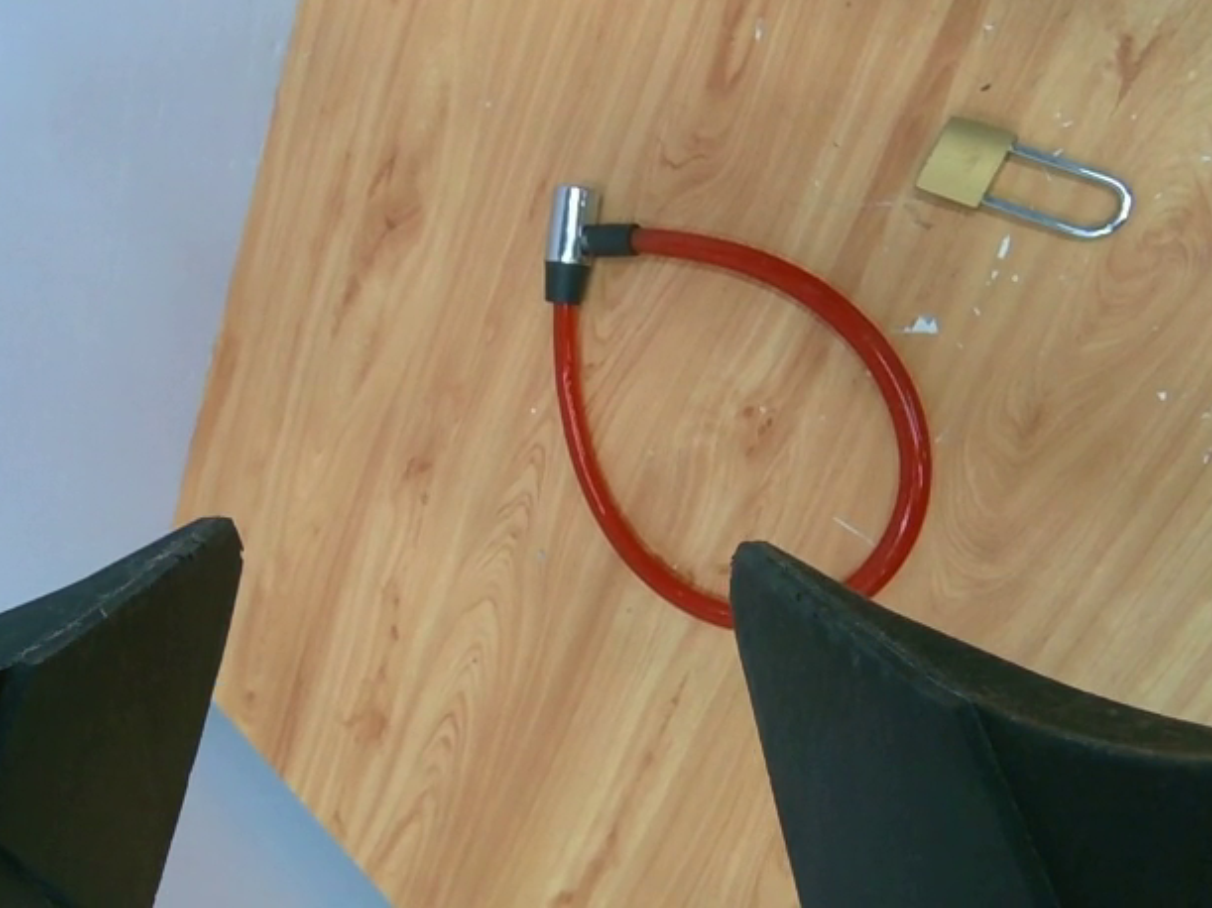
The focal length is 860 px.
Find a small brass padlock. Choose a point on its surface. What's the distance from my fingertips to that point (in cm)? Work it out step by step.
Where the fingertips would meet: at (481, 547), depth ≈ 14.9 cm
Small brass padlock: at (974, 145), depth ≈ 33.4 cm
Ahead = object depth − fingertip depth = 33.4 − 14.9 = 18.5 cm
Right of the fingertips ≈ 19.3 cm
Down from the fingertips ≈ -13.5 cm
Straight-line distance = √(ahead² + right² + down²) = √(18.5² + 19.3² + (-13.5)²) = 29.9 cm
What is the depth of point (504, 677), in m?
0.51
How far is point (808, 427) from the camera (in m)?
0.39
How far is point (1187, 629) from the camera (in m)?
0.31
